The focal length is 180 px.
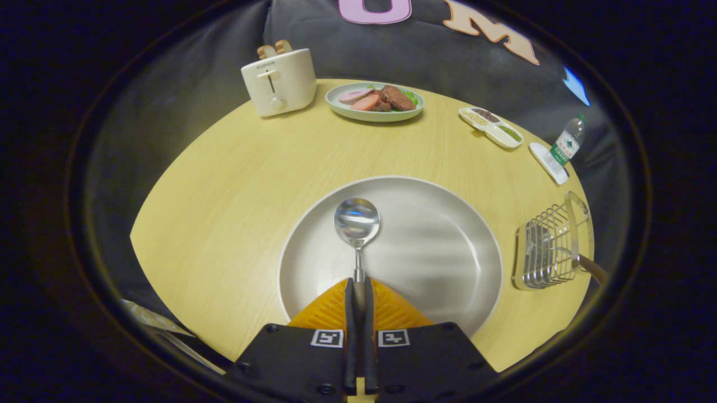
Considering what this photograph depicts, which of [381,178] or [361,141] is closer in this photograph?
[381,178]

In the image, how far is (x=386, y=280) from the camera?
0.517ft

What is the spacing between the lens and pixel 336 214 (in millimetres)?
177

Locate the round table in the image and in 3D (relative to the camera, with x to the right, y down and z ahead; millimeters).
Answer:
(224, 184), at (-215, -43, 226)

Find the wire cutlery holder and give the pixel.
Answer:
[552, 245]

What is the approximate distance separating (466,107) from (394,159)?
412mm

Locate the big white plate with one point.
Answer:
[448, 269]

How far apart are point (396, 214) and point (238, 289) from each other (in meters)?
0.202

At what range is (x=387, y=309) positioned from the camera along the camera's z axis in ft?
0.312

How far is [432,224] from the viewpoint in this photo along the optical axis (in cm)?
18.4

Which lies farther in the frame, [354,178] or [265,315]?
[354,178]

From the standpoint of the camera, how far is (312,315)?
8.5 cm

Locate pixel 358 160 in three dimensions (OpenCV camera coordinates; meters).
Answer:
(-0.006, -0.078, 0.249)

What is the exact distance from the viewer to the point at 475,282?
0.146 metres

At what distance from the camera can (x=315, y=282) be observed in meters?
0.151

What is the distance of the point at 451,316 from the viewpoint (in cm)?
13.2

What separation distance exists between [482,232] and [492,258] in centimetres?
3.5

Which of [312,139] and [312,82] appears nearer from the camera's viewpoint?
[312,139]

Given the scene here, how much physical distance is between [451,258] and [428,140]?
0.748ft

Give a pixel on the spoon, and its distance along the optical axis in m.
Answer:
(357,223), 0.176 m

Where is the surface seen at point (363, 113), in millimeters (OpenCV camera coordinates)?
(1, -187, 275)
